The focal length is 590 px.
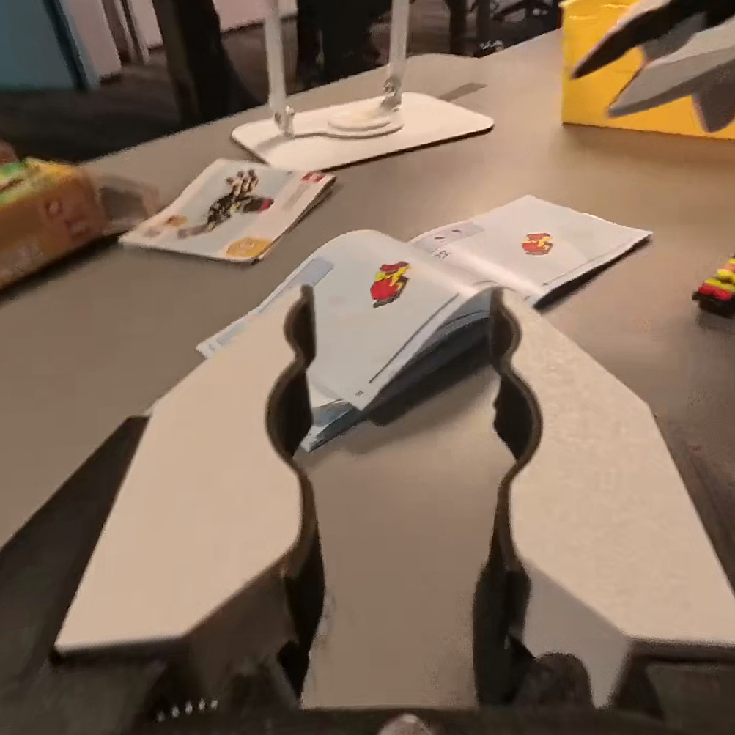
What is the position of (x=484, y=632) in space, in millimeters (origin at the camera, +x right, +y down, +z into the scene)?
(37, 82, 181)

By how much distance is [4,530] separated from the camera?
23.1cm

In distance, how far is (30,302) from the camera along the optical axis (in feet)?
1.189

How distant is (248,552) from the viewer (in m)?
0.074

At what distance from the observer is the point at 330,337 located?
0.285m

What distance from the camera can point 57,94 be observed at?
12.637ft

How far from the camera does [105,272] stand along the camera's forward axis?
0.386 meters

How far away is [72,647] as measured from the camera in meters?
0.065

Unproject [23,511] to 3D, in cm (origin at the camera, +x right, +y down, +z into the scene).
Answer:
(-13.0, 5.5, 23.8)

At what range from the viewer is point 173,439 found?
92 mm

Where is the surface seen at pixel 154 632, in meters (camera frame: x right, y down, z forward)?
(-0.022, 0.028, 0.066)

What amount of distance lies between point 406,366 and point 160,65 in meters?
4.748

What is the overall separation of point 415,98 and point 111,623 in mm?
670

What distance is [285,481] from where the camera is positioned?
0.083 metres
